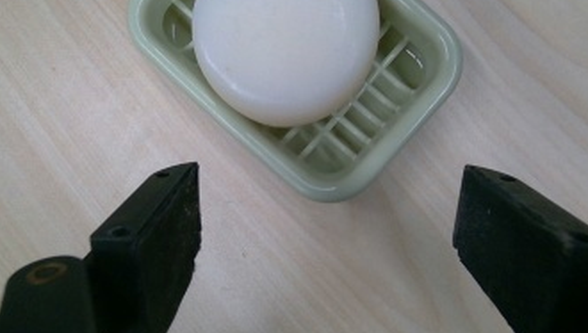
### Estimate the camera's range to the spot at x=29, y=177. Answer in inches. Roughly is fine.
8 inches

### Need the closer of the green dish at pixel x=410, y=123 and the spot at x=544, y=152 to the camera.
the green dish at pixel x=410, y=123

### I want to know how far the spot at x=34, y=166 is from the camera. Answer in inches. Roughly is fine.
7 inches

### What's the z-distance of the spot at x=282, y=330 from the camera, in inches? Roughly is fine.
7 inches

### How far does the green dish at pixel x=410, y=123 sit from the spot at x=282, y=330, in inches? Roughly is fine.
4 inches

